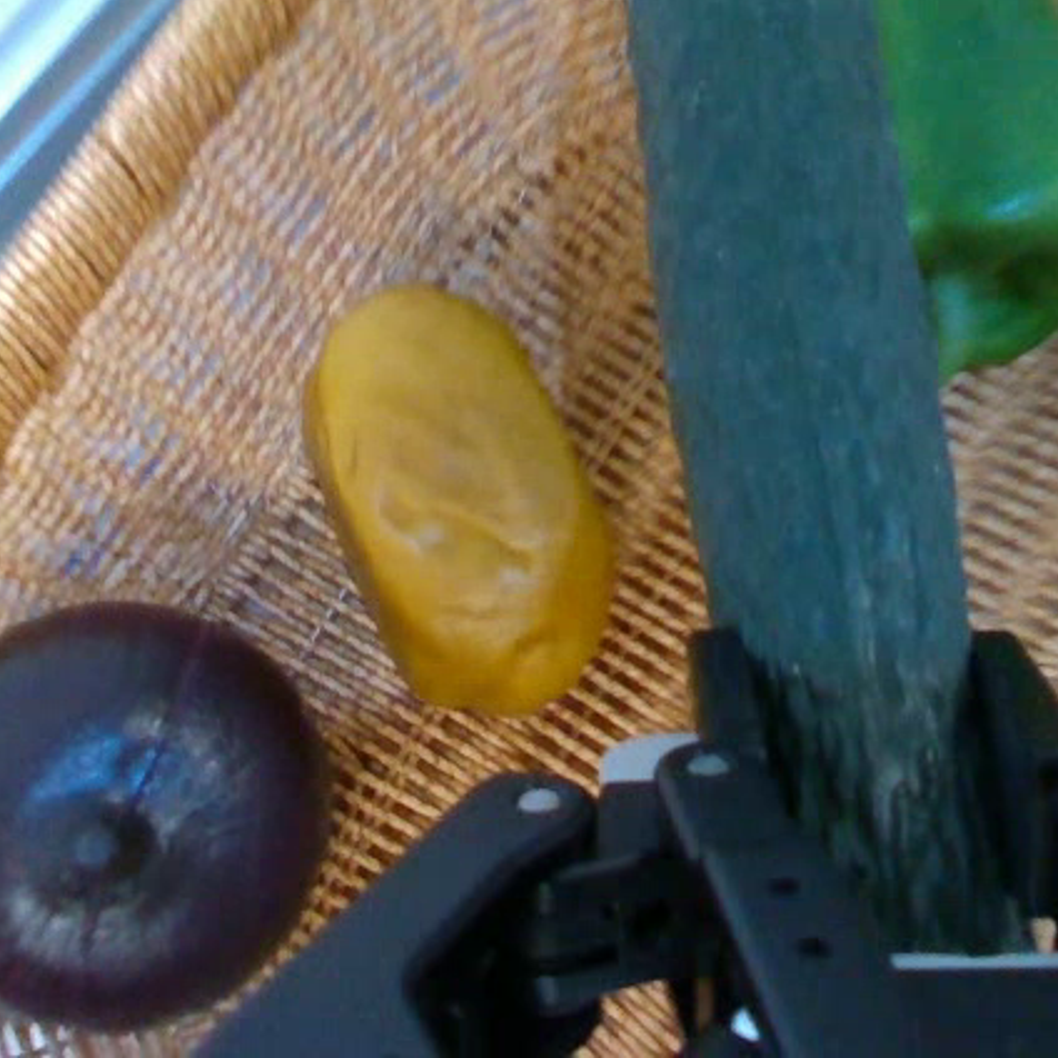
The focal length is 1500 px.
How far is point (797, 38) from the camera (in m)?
0.18
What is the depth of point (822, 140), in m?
0.18
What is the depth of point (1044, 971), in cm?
10.9
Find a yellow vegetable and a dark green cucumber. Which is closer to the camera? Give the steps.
Yellow vegetable: at (465, 510), depth ≈ 28.8 cm
Dark green cucumber: at (792, 310), depth ≈ 17.4 cm
Compare the depths: 17.4 < 28.8
Closer: dark green cucumber
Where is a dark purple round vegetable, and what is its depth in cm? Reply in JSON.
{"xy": [111, 807], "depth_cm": 27.1}
